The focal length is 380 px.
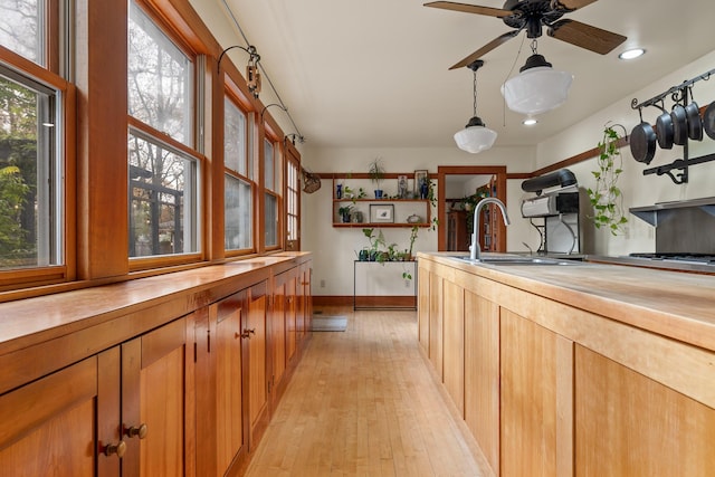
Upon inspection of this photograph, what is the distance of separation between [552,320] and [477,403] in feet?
2.92

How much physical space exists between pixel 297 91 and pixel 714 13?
322 cm

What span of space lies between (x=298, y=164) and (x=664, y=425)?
510 cm

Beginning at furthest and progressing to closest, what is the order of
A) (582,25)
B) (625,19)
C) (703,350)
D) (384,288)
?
1. (384,288)
2. (625,19)
3. (582,25)
4. (703,350)

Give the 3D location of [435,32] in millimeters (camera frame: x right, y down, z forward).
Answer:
(551, -1459, 2676)

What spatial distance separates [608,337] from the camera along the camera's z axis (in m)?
0.81

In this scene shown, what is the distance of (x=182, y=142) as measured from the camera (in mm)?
2143

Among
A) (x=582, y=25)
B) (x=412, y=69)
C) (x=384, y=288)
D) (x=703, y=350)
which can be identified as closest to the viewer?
(x=703, y=350)

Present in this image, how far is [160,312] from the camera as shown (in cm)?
97

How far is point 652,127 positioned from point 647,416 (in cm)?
378

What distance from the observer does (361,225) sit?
595cm

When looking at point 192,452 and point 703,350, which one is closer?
point 703,350

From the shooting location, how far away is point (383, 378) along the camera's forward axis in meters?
2.96

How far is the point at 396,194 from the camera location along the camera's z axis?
605 cm

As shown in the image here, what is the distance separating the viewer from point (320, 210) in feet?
20.1

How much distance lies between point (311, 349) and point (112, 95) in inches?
114

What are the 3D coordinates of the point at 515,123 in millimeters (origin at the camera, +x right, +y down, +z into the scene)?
(2048, -1491, 4883)

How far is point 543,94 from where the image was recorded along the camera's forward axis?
6.50 feet

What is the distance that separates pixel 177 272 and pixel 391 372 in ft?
6.41

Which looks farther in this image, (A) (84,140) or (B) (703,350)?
(A) (84,140)

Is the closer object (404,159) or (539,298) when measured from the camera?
(539,298)

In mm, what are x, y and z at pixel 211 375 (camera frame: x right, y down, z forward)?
(-512, 482, 1323)

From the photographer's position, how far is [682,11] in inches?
97.3
